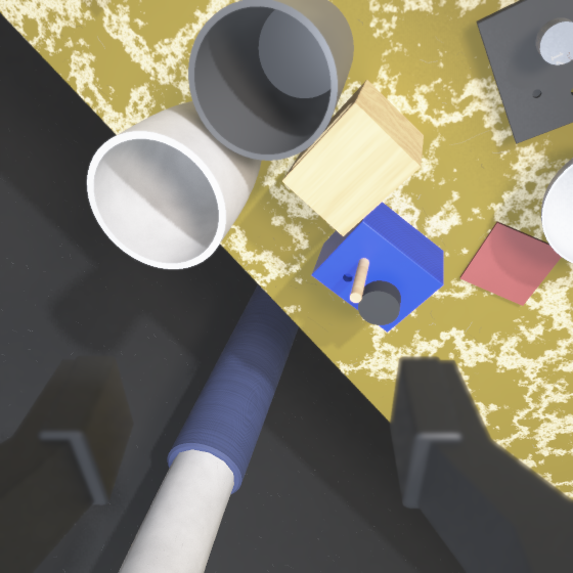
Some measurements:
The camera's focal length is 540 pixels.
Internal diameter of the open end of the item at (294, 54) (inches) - 2.9 inches
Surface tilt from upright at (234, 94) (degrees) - 3 degrees
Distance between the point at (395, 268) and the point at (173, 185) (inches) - 6.7 inches
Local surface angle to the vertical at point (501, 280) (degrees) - 90 degrees
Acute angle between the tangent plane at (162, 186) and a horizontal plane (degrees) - 84 degrees
